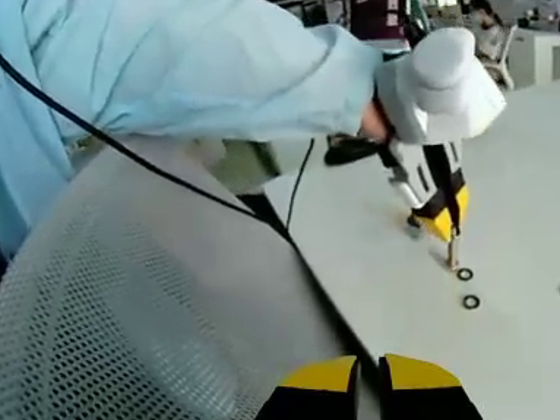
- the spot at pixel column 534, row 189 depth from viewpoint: 360 millimetres
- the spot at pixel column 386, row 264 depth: 359 millimetres
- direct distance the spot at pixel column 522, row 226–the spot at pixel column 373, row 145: 355 millimetres
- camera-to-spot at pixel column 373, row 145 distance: 610 millimetres
